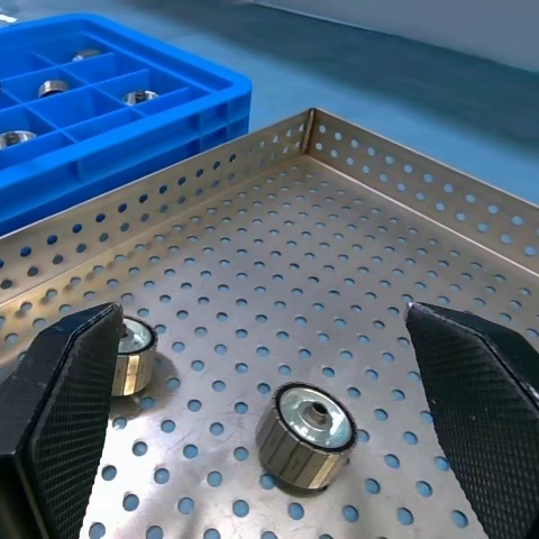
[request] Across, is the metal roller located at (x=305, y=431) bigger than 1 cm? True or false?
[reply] true
